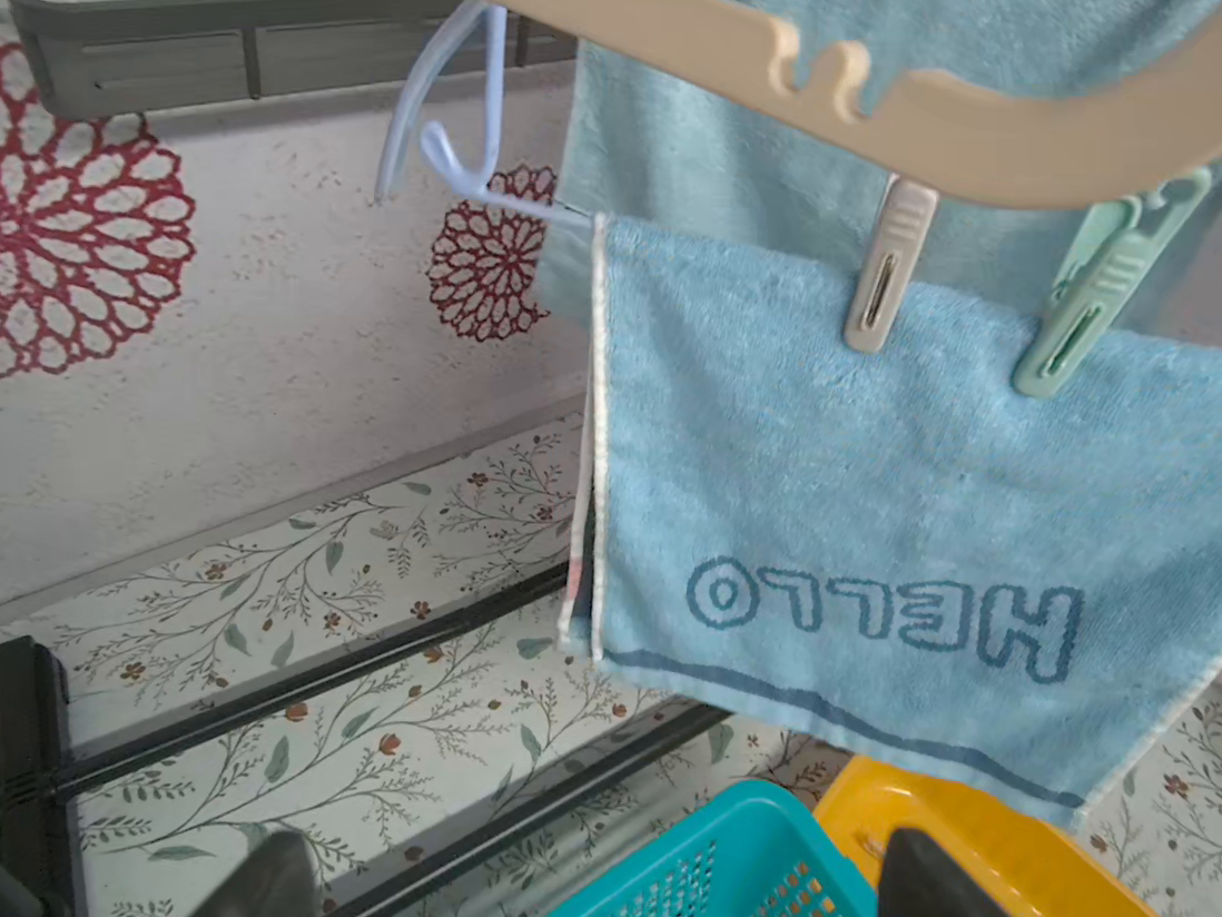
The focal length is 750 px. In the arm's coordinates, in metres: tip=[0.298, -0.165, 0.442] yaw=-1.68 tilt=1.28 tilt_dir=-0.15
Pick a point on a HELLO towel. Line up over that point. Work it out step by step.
HELLO towel: pixel (919, 501)
Going straight down, the gripper lands: below the image
Gap right in the image ≈ 0.140 m
Gap up in the image ≈ 0.170 m
Image right, in the arm's axes = (cos(yaw), sin(yaw)) = (cos(-1.68), sin(-1.68)) = (-0.109, -0.994)
Image up, in the arm's axes = (-sin(yaw), cos(yaw)) = (0.994, -0.109)
Move = gap right × image right + gap up × image up = 0.140 × (-0.109, -0.994) + 0.170 × (0.994, -0.109) = (0.154, -0.158) m
New position = tip + move = (0.298, -0.165) + (0.154, -0.158) = (0.452, -0.323) m
Distance to move = √(0.154² + (-0.158)²) = 0.221 m
Already lined up (within 0.02 m)? 0.221 ≥ 0.02, so no
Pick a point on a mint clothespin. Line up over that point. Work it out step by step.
Mint clothespin: pixel (1093, 292)
Going straight down, the gripper lands: below the image
Gap right in the image ≈ 0.151 m
Gap up in the image ≈ 0.159 m
Image right, in the arm's axes = (cos(yaw), sin(yaw)) = (cos(-1.68), sin(-1.68)) = (-0.109, -0.994)
Image up, in the arm's axes = (-sin(yaw), cos(yaw)) = (0.994, -0.109)
Move = gap right × image right + gap up × image up = 0.151 × (-0.109, -0.994) + 0.159 × (0.994, -0.109) = (0.142, -0.167) m
New position = tip + move = (0.298, -0.165) + (0.142, -0.167) = (0.440, -0.332) m
Distance to move = √(0.142² + (-0.167)²) = 0.219 m
Already lined up (within 0.02 m)? 0.219 ≥ 0.02, so no
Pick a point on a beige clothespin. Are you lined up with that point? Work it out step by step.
Beige clothespin: pixel (885, 267)
Going straight down, the gripper lands: below the image
Gap right in the image ≈ 0.095 m
Gap up in the image ≈ 0.181 m
Image right, in the arm's axes = (cos(yaw), sin(yaw)) = (cos(-1.68), sin(-1.68)) = (-0.109, -0.994)
Image up, in the arm's axes = (-sin(yaw), cos(yaw)) = (0.994, -0.109)
Move = gap right × image right + gap up × image up = 0.095 × (-0.109, -0.994) + 0.181 × (0.994, -0.109) = (0.170, -0.114) m
New position = tip + move = (0.298, -0.165) + (0.170, -0.114) = (0.468, -0.279) m
Distance to move = √(0.170² + (-0.114)²) = 0.205 m
Lined up (within 0.02 m)? 0.205 ≥ 0.02, so no
